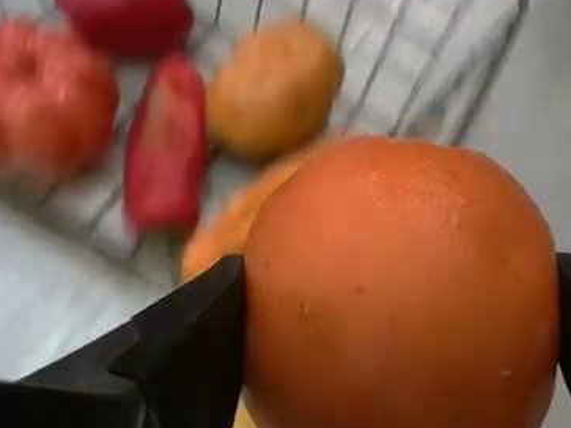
For a 0.9 inches opening, is the red chili at 167,136 narrow enough? Return a boolean.
Answer:
false
Not the pixel distance, the real one: how far is the orange round fruit at 401,260 from the red chili at 167,136? A rough figure will do. Say it as you would aloud.
Answer:
nine inches
Which is nearer to the camera, would you say: the red chili at 167,136 or the orange round fruit at 401,260?
Answer:
the orange round fruit
